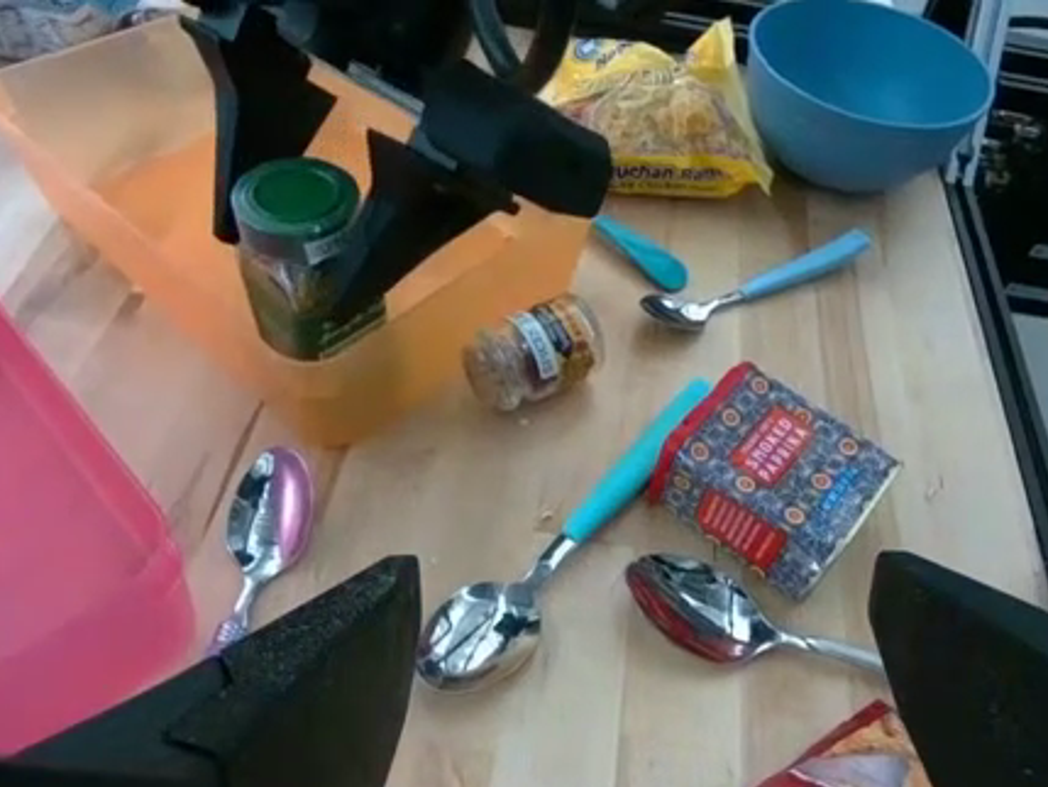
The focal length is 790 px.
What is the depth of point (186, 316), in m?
0.362
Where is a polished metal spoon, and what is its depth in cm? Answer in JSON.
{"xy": [695, 600], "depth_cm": 30.2}
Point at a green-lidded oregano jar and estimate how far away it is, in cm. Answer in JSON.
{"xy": [296, 194], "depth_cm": 28.3}
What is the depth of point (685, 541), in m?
0.342
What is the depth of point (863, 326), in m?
0.438
